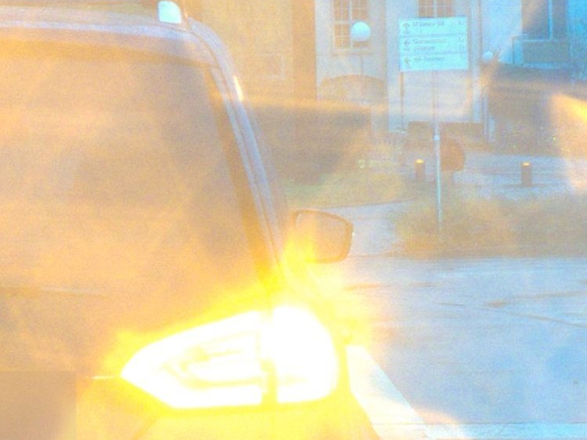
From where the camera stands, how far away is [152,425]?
476 cm

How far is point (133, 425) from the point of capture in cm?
474

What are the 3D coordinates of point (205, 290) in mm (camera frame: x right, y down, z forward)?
(-152, 121, 4686)

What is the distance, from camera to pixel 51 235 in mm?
4763

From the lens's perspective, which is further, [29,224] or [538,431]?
[538,431]

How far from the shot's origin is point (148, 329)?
4.74 meters

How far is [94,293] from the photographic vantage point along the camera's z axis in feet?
15.5

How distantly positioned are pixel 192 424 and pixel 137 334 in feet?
0.70

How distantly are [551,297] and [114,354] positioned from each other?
8120 mm

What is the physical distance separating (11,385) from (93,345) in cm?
16

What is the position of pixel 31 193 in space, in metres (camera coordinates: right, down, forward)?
(-0.46, -0.05, 4.77)

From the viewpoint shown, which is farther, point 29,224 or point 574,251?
point 574,251

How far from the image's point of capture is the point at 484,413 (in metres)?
12.7

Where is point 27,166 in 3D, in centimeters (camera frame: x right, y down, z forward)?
(-47, -9, 473)

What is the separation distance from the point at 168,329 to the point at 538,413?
8.08 meters

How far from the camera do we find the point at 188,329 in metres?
4.73

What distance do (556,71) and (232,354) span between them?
8.01 metres

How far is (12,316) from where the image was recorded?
4741mm

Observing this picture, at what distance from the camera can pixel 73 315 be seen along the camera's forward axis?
4738 millimetres

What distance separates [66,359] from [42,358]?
0.20 feet
